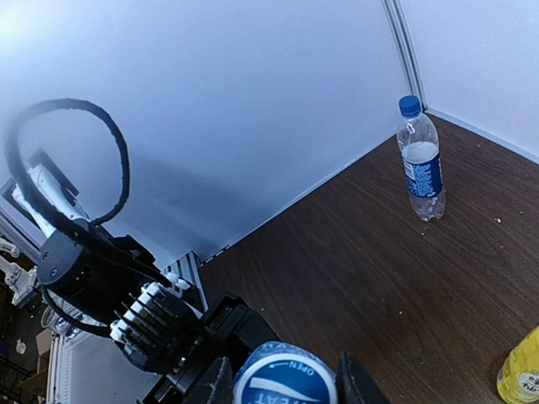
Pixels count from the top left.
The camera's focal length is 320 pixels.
> Identify whether the yellow bottle at pixel (519, 373) is left or right of the gripper in the image. Answer in JSON.
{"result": "right"}
> which direction should the robot hand go, and how much, to face the blue cap at pixel (409, 104) straight on
Measure in centimetres. Answer in JSON. Positive means left and down.
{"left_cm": -17.6, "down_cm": -5.2}
> right of the claw: the blue-capped bottle at pixel (418, 140)? Answer in JSON.
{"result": true}
> Distance of the yellow bottle at pixel (519, 373) from the lens in centimetres? Answer in JSON.
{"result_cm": 21.8}
> Distance the end effector must still advance to come level with the blue cap at pixel (409, 104) in centimetres? Answer in JSON.
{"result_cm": 35.0}
> How far does the arm still need to advance before the fingertips are even with the blue-capped bottle at pixel (418, 140) in centimetres? Answer in JSON.
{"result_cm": 35.9}
